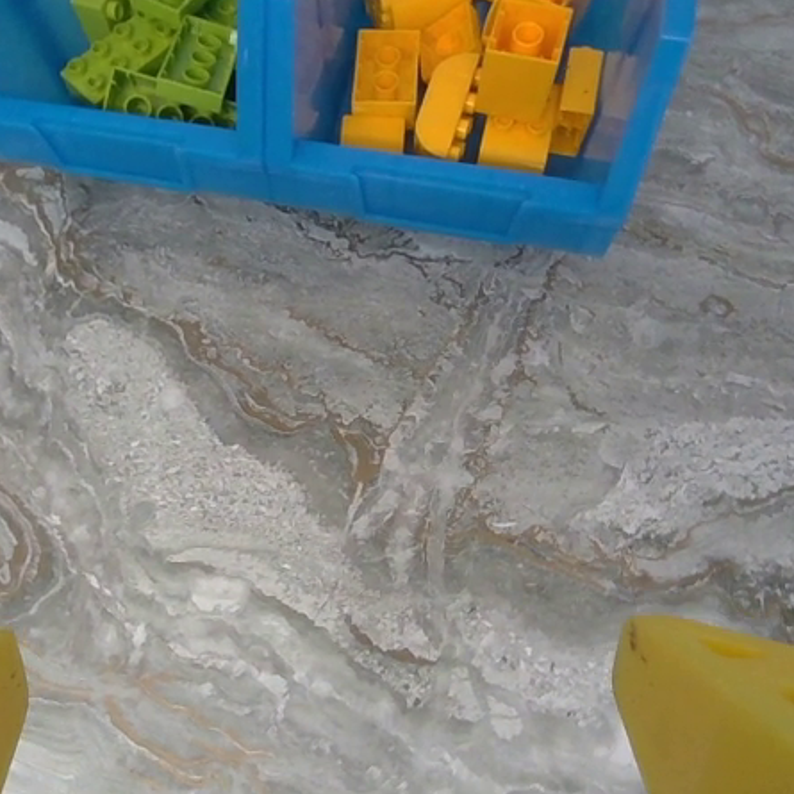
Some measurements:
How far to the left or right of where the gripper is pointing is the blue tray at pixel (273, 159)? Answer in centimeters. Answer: 1.6 to the left
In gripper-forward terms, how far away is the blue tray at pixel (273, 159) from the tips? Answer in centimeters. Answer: 24.5
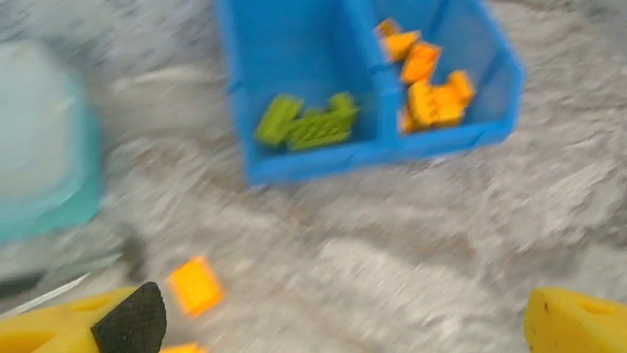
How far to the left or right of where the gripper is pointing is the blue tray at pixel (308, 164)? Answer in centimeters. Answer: 3.2 to the left
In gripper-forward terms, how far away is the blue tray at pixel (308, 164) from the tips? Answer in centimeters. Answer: 30.5
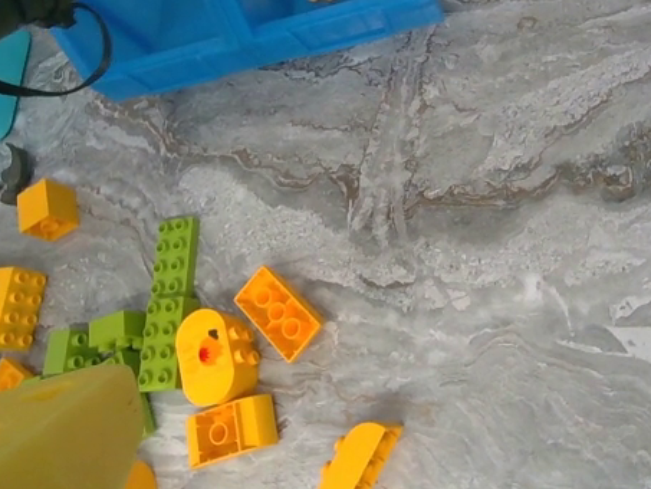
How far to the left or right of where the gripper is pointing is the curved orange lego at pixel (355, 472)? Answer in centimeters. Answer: 2.7 to the left
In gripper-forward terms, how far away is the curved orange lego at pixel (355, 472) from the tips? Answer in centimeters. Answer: 14.0
